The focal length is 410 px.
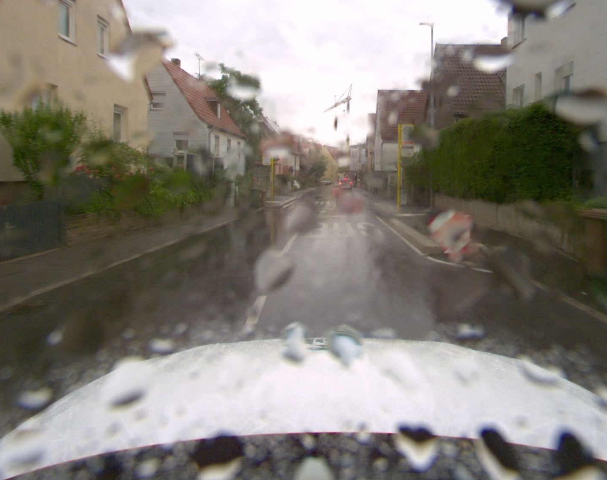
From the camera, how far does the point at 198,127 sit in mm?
24433

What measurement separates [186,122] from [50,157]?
15.8m

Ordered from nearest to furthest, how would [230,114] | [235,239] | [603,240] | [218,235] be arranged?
1. [603,240]
2. [218,235]
3. [235,239]
4. [230,114]

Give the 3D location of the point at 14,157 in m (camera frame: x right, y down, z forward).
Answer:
(-7.00, -2.03, 10.11)

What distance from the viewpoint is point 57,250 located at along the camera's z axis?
8995 millimetres

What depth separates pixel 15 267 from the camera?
7310 millimetres

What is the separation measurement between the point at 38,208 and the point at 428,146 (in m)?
14.6

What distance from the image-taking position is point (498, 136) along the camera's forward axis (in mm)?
10217

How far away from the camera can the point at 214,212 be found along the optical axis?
18.5 meters

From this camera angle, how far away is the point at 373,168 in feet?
153

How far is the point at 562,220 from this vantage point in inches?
306

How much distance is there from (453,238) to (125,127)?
1266 centimetres

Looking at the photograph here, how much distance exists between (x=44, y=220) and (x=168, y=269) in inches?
239

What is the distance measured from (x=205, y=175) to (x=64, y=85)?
8.06 metres

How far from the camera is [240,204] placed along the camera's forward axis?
22773mm

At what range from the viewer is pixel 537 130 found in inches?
330

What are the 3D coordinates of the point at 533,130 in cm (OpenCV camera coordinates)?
(499, -234, 853)

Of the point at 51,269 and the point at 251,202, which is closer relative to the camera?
the point at 51,269

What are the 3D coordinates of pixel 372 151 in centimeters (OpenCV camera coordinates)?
(885, -1125, 5127)

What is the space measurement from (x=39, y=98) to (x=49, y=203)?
4.12m

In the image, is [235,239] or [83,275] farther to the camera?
[235,239]

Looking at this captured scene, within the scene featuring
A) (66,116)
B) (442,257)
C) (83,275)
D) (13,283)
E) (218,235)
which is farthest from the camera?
(218,235)

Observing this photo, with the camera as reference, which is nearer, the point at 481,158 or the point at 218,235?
the point at 481,158
